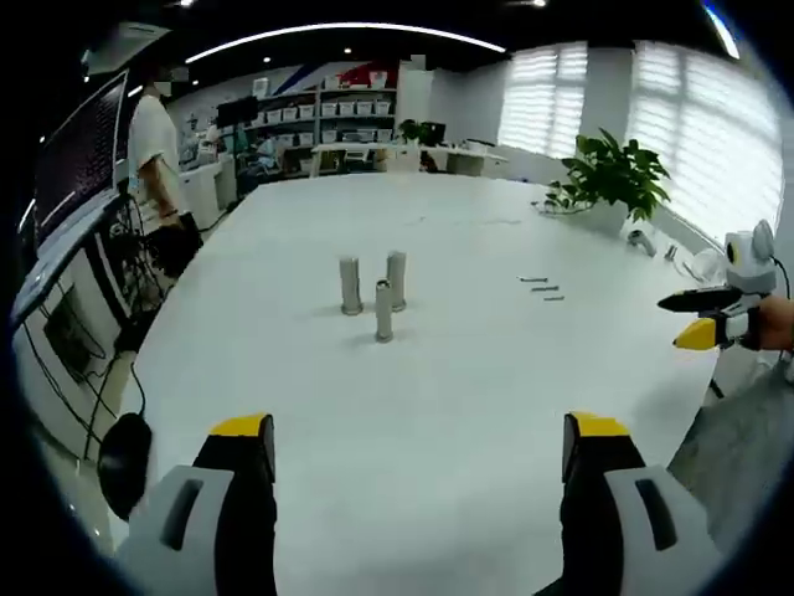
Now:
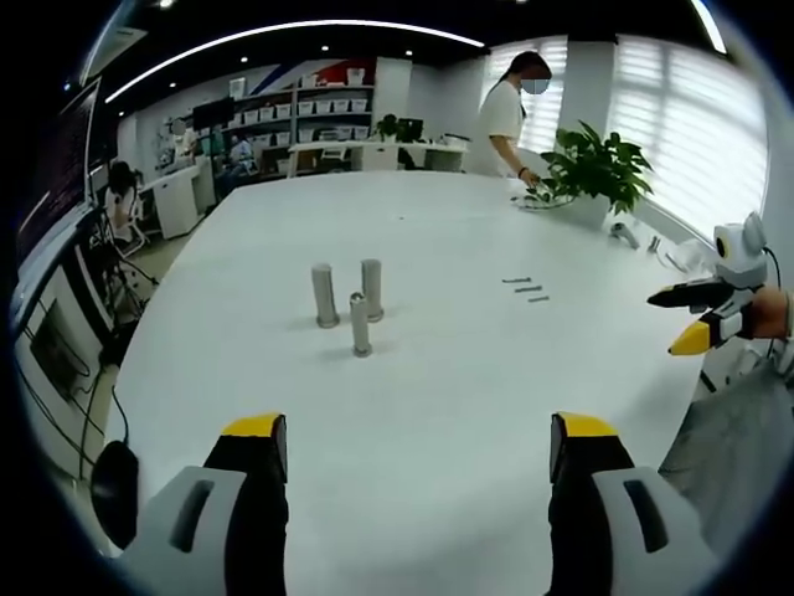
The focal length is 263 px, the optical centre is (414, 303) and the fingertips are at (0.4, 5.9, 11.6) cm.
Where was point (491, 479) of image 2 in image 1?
[503, 474]
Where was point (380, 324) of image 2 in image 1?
[402, 314]
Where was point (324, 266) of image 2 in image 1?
[350, 258]
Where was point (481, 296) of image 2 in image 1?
[498, 295]
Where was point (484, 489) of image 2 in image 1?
[495, 484]
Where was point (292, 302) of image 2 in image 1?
[317, 292]
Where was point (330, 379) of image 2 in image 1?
[351, 365]
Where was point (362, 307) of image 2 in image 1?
[387, 295]
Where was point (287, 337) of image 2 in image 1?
[310, 324]
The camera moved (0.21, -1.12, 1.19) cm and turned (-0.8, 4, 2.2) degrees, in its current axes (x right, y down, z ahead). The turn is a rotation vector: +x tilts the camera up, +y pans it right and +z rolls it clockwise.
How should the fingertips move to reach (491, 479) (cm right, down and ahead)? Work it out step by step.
Match in image 1: (503, 474)
Lens distortion: too large to triangulate
Estimated depth ≈ 15.2 cm
Right of the camera ≈ 5.6 cm
Down from the camera ≈ 12.7 cm
From the fingertips = (right, down, depth) - fingertips = (5.6, 12.7, 15.2) - (0.4, 5.9, 11.6) = (5.2, 6.8, 3.6) cm
Between the fingers? no
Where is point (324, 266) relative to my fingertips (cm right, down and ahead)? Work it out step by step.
Match in image 1: (350, 258)
Lens distortion: small
With the camera's turn undone = (350, 258) rotated by (0.8, -4, -2.2) degrees = (328, 256)
Disparity in y = 256 - 266 = -10 px
Pixels from centre = 256 - 303 = -47 px
Depth = (focal length · move down - pixels from centre · move ahead) / disparity = (263 · (-1.12) - (-47) · 1.19) / (-10) = (-294.56 - (-55.93)) / (-10) = -238.63 / (-10) = 23.9 cm
Right of the camera ≈ -8.6 cm
Down from the camera ≈ -3.5 cm
From the fingertips = (right, down, depth) - fingertips = (-8.6, -3.5, 23.9) - (0.4, 5.9, 11.6) = (-9.0, -9.4, 12.3) cm
Between the fingers? no
